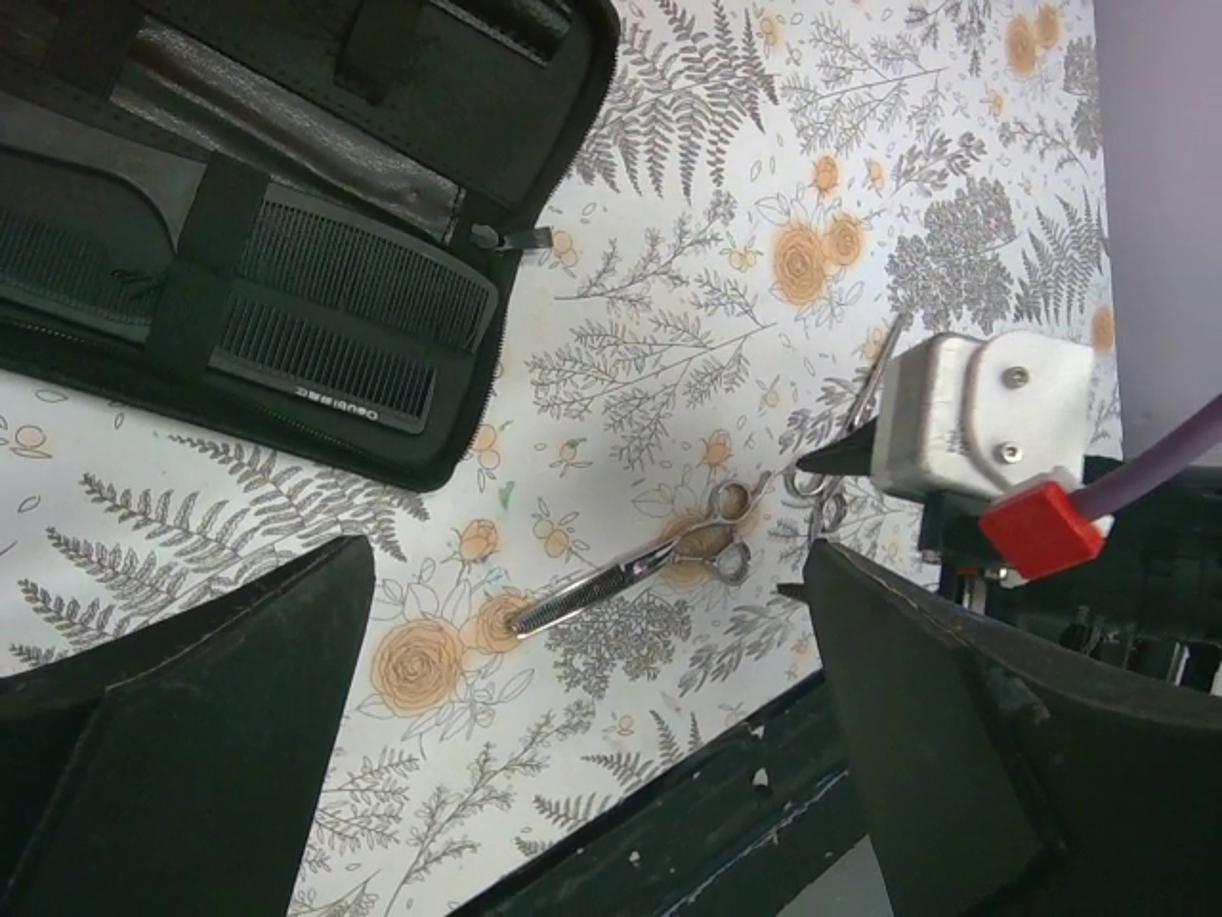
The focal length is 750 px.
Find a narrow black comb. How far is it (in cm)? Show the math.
Position in the image: (273, 348)
Edge pixels: (226, 330), (430, 400)
Size in pixels = √((430 - 226)² + (400 - 330)²) = 216 px
Real size ≈ 7.6 cm
Distance from the camera = focal length · real size / size in pixels = 750 · 7.6 / 216 = 26.4 cm
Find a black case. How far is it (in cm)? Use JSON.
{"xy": [426, 123], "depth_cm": 28.1}
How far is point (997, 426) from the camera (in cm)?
18.3
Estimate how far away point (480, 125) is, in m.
0.291
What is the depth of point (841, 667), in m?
0.129
